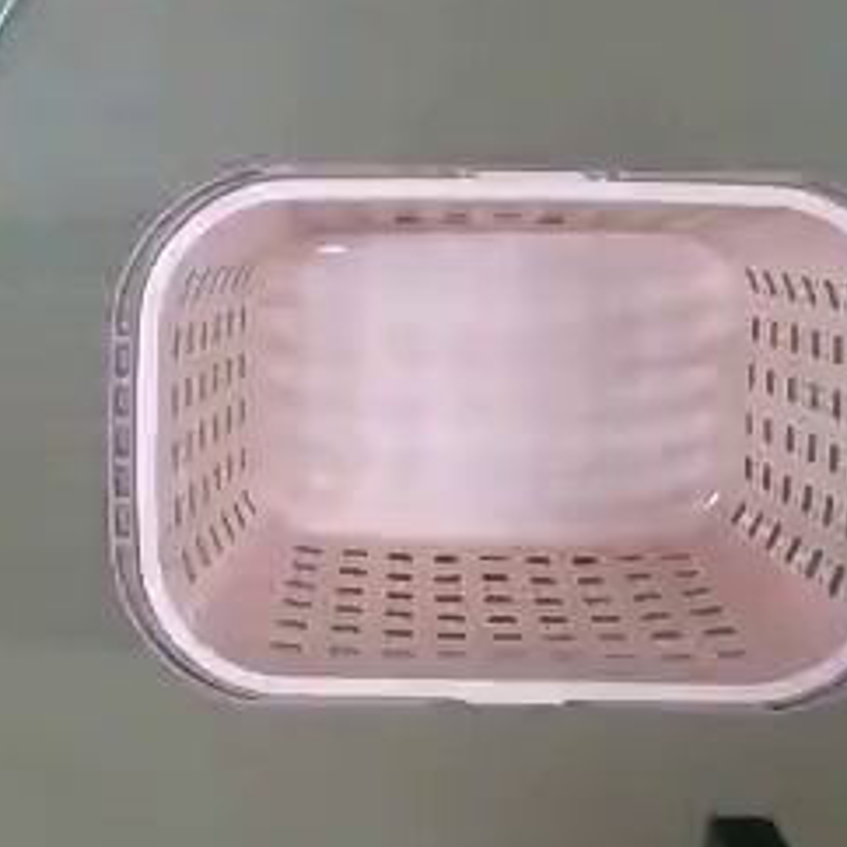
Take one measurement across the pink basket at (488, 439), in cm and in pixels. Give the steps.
Actual size ≈ 19.7 cm
Edge pixels: (520, 702), (528, 177)
Size in pixels = √((528 - 520)² + (702 - 177)²) = 525 px
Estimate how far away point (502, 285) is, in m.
0.655
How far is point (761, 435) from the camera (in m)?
0.626
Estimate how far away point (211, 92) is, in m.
0.649
